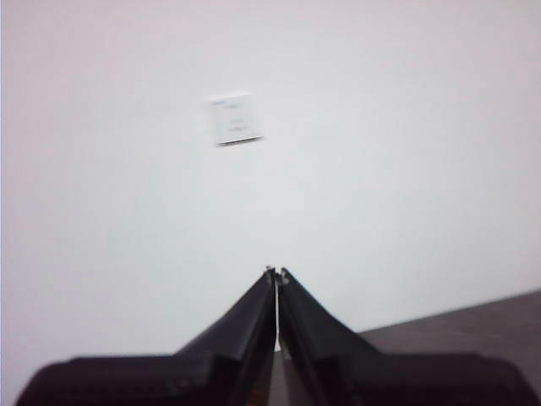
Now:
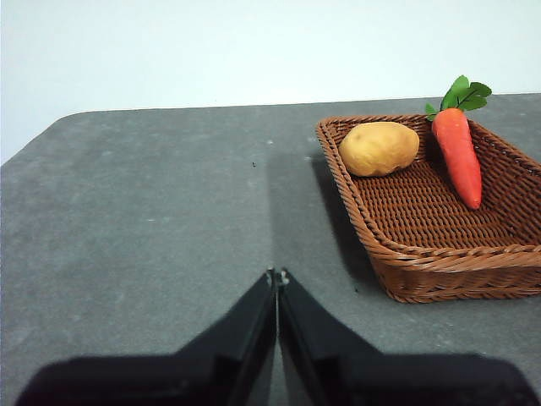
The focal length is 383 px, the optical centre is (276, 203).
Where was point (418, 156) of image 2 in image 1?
out of view
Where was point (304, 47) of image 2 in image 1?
hidden
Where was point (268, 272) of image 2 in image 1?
on the gripper
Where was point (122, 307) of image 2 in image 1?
out of view
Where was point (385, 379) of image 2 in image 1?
on the gripper
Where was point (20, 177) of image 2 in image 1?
out of view
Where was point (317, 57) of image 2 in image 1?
hidden
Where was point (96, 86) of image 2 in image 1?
hidden
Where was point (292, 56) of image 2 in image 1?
hidden
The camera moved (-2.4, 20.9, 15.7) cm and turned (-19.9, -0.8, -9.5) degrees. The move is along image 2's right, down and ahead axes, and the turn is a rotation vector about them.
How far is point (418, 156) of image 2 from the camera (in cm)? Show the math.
Match in image 1: out of view, so can't triangulate
Estimated depth ≈ 49.2 cm
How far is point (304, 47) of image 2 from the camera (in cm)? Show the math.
Match in image 1: hidden, so can't triangulate
Estimated depth ≈ 69.8 cm
